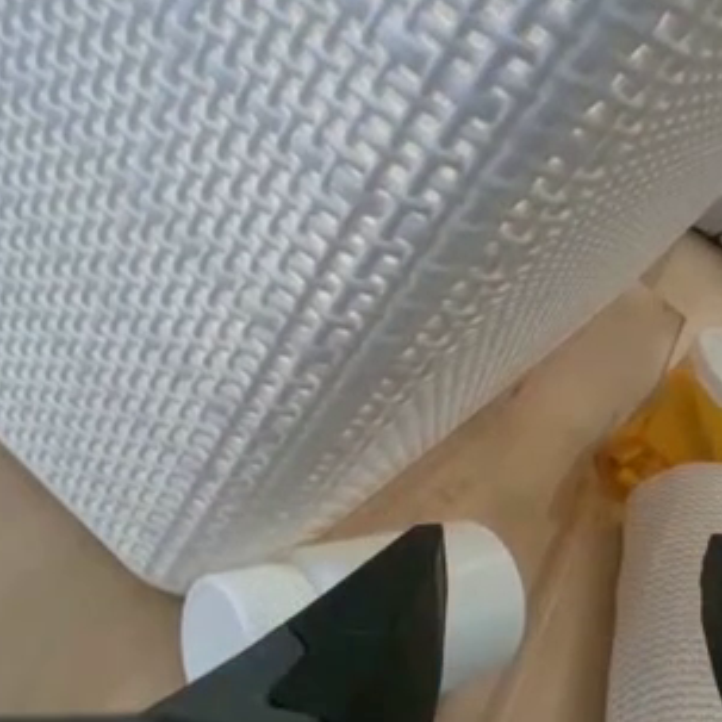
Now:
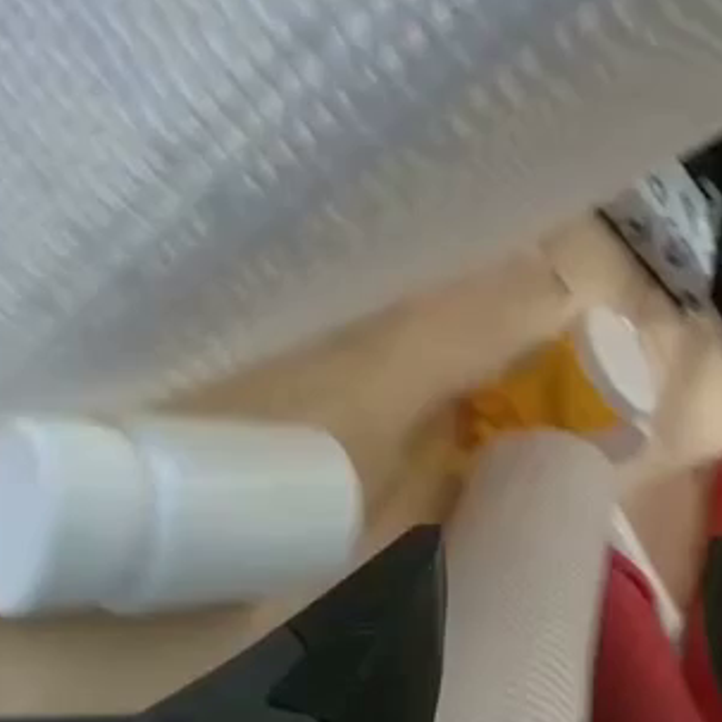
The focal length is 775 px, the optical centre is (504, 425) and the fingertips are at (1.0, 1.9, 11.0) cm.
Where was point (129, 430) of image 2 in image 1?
[298, 561]
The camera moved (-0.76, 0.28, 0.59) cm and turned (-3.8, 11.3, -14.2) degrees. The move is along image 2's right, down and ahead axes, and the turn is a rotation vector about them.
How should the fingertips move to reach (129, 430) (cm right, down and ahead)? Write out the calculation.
Match in image 1: (298, 561)
Lens distortion: small, but the shift is too small to rely on once the turn is undone
Depth by eye ≈ 16.4 cm
Right of the camera = (x - centre x) × depth / focal length = (129 - 504) × 16.4 / 775 = -7.9 cm
Down from the camera = (y - centre y) × depth / focal length = (430 - 425) × 16.4 / 775 = 0.1 cm
Offset = (right, down, depth) - fingertips = (-7.9, 0.1, 16.4) - (1.0, 1.9, 11.0) = (-8.9, -1.8, 5.4) cm
Between the fingers? no
